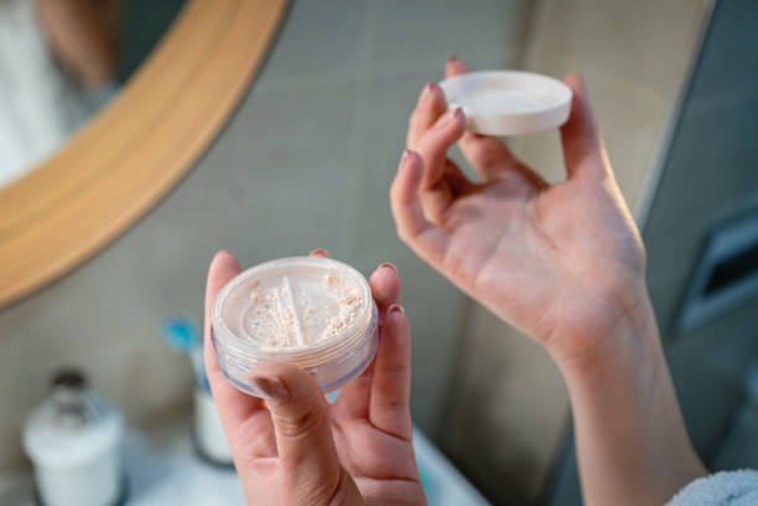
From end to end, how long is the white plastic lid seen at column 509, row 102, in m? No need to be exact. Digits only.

0.07

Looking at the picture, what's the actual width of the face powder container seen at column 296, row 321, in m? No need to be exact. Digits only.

0.07

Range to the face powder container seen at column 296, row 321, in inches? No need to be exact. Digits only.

16

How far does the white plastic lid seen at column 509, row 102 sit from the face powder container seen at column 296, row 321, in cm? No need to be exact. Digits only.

18

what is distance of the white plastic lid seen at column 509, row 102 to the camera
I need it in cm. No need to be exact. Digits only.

50

